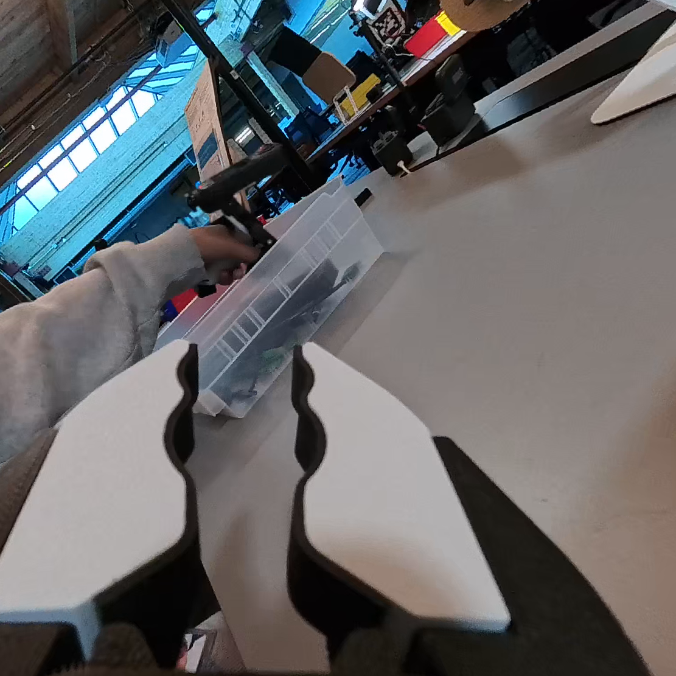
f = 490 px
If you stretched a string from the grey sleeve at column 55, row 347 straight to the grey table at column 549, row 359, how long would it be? 410 mm.
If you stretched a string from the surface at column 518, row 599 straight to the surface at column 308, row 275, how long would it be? 492 mm.
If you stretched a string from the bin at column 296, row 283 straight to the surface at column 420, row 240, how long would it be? 140 mm.
